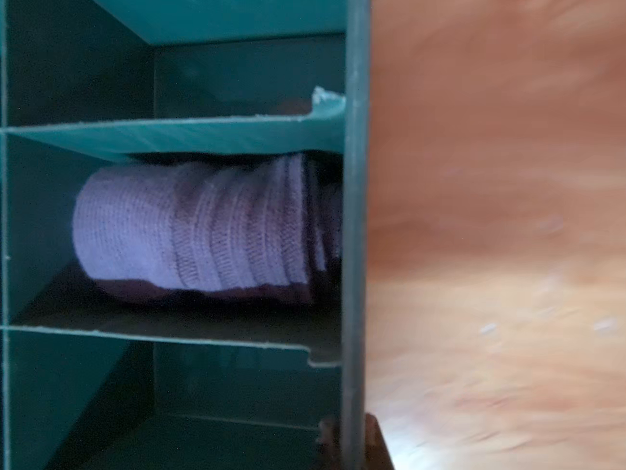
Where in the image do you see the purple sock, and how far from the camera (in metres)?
(199, 228), 0.117 metres

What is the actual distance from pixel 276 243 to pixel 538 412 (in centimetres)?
14.3

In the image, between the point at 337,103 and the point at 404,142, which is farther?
the point at 404,142

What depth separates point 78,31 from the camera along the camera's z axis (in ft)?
0.468

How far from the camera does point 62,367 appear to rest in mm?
135

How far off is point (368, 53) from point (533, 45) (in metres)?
0.125

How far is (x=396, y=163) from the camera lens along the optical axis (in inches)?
6.18

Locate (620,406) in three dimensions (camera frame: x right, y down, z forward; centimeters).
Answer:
(14.2, 7.4, 13.0)

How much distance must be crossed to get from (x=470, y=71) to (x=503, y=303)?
0.342 ft

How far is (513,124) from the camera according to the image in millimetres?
144

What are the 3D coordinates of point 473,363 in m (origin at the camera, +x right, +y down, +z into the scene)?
(0.078, 0.058, 0.146)

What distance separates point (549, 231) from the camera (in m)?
0.139

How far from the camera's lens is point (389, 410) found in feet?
0.509

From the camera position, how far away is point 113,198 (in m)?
0.130

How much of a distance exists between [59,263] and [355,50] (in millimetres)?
130

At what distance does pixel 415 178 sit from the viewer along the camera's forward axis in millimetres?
154

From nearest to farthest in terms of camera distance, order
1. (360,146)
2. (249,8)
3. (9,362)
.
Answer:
(360,146) < (9,362) < (249,8)
